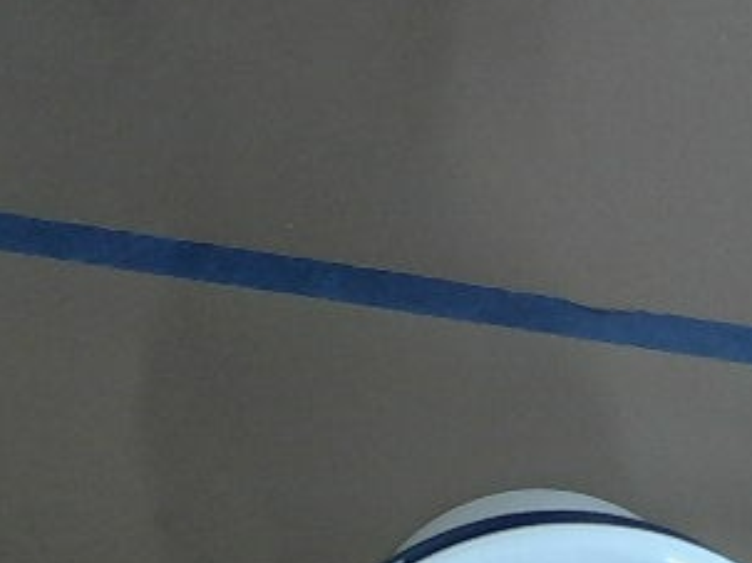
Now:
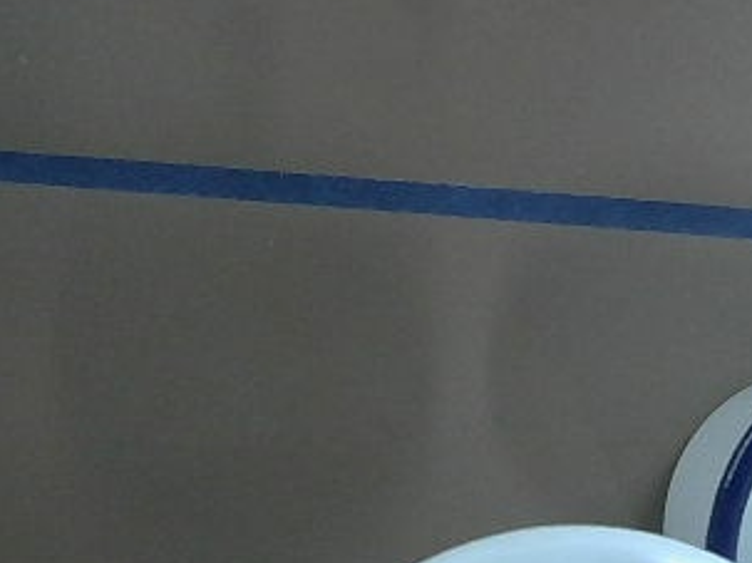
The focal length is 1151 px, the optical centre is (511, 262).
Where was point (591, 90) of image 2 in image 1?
[314, 130]
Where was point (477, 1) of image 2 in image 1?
[187, 11]
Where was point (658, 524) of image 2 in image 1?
out of view
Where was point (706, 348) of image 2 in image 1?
[419, 452]
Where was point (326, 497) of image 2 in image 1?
out of view
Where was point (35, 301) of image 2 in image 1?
out of view
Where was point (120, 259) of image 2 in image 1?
out of view
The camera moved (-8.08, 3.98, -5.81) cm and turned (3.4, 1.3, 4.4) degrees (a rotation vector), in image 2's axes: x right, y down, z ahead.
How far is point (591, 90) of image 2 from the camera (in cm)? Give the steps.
Same point in image 1: (314, 130)
Lens distortion: small
Corrected for the turn = (314, 130) rotated by (-3.4, -1.3, -4.4) degrees = (281, 215)
Shift in x = 281 - 591 = -310 px
Pixels from centre = 281 - 511 = -230 px
Depth = (focal length × move right - pixels from centre × move ahead) / shift = (1151 × (-8.08) - (-230) × (-5.81)) / (-310) = (-9300.08 - 1336.3) / (-310) = -10636.38 / (-310) = 34.3 cm
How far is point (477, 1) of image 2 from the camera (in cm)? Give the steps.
Same point in image 1: (187, 11)
Lens distortion: small
Corrected for the turn = (187, 11) rotated by (-3.4, -1.3, -4.4) degrees = (147, 107)
Shift in x = 147 - 477 = -330 px
Pixels from centre = 147 - 511 = -364 px
Depth = (focal length × move right - pixels from centre × move ahead) / shift = (1151 × (-8.08) - (-364) × (-5.81)) / (-330) = (-9300.08 - 2114.84) / (-330) = -11414.92 / (-330) = 34.6 cm
